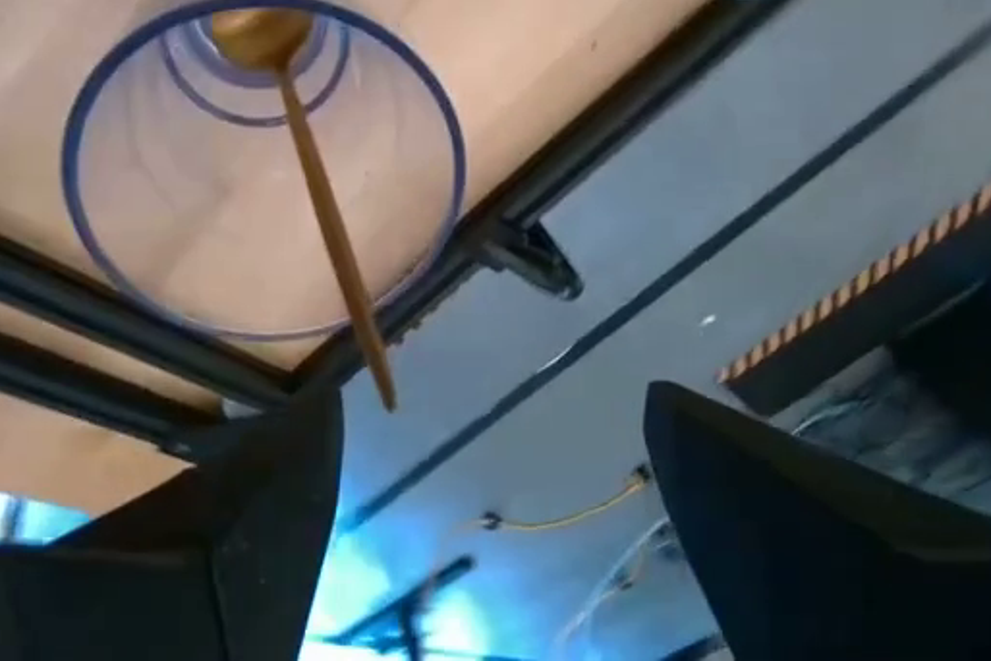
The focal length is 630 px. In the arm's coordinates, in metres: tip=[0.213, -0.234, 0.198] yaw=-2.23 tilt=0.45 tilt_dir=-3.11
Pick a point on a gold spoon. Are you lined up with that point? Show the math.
Gold spoon: pixel (259, 35)
Spot straight below the gripper: (315, 68)
Offset right in the picture ≈ -0.019 m
Offset up in the picture ≈ 0.015 m
Picture right, in the arm's axes = (cos(yaw), sin(yaw)) = (cos(-2.23), sin(-2.23)) = (-0.612, -0.790)
Picture up, in the arm's axes = (-sin(yaw), cos(yaw)) = (0.790, -0.612)
Move = offset right · picture right + offset up · picture up = -0.019 · (-0.612, -0.790) + 0.015 · (0.790, -0.612) = (0.023, 0.006) m
Goal = tip + move = (0.213, -0.234) + (0.023, 0.006) = (0.236, -0.228) m
Distance to move = √(0.023² + 0.006²) = 0.024 m
Lined up (within 0.02 m)? 0.024 ≥ 0.02, so no
